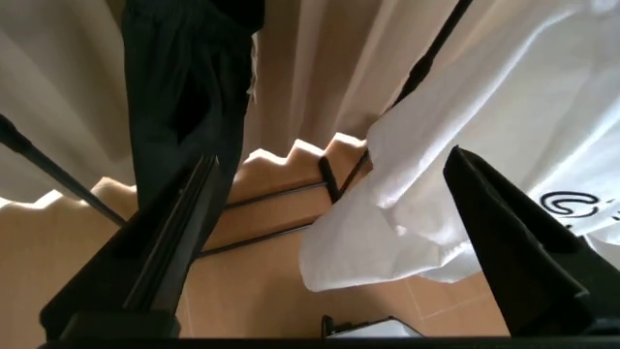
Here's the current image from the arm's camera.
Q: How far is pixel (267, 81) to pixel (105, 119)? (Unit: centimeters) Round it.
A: ~49cm
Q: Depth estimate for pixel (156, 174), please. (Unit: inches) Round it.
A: 12in.
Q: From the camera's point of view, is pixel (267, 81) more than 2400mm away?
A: no
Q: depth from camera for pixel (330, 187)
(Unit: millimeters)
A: I'd estimate 1391mm.
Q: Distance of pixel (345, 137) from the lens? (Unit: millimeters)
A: 1404mm, roughly.
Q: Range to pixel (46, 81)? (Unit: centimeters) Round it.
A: The depth is 70cm.
